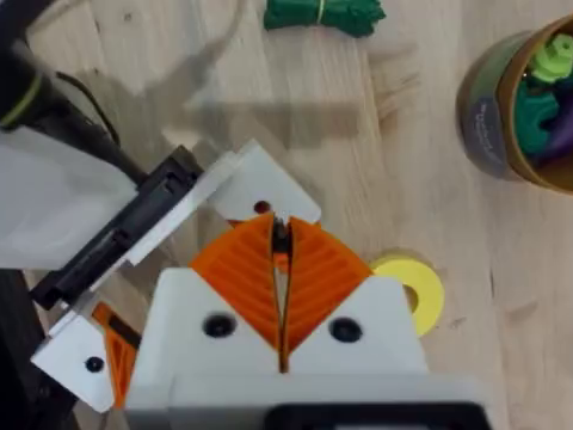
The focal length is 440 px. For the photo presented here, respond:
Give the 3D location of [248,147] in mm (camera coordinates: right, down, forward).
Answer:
(-20, -35, 226)

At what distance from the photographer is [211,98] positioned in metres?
0.389

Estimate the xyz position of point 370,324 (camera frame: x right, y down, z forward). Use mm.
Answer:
(26, 34, 138)

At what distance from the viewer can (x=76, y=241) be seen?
0.652ft

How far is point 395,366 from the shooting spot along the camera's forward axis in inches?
4.67

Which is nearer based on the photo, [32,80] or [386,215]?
[32,80]

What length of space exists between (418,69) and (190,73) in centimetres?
20.8

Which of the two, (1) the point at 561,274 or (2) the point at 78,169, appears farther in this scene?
(1) the point at 561,274

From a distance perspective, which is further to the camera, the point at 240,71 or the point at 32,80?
the point at 240,71

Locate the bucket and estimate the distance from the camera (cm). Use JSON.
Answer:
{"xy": [550, 102], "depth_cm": 37.2}

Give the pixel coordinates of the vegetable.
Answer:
[324,14]

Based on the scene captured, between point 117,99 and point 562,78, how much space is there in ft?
1.244

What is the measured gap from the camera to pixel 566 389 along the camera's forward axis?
1.640 feet

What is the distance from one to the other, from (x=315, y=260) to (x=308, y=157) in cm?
25.1

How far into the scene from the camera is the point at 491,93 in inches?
13.68

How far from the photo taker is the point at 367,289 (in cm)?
15.5

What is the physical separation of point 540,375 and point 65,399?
488 millimetres

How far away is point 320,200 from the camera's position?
421 millimetres

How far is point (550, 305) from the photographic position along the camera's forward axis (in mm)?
475
